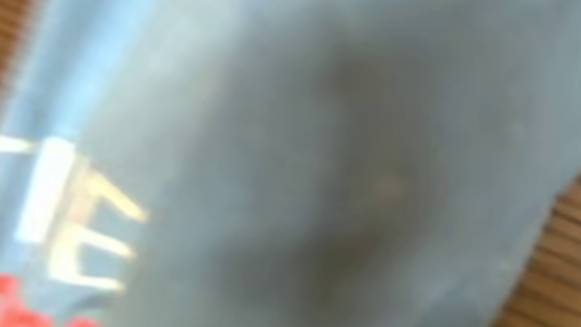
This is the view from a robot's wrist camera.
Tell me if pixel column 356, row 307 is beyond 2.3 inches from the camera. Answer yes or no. Yes
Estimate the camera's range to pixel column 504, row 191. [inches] That's 5.3 inches.
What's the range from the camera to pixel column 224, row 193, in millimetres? It's about 160 millimetres away.
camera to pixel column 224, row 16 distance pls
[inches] About 6.8 inches from the camera.
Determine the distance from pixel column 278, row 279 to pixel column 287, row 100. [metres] They're about 0.050 metres apart.
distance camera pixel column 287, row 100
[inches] Maybe 6.3 inches.
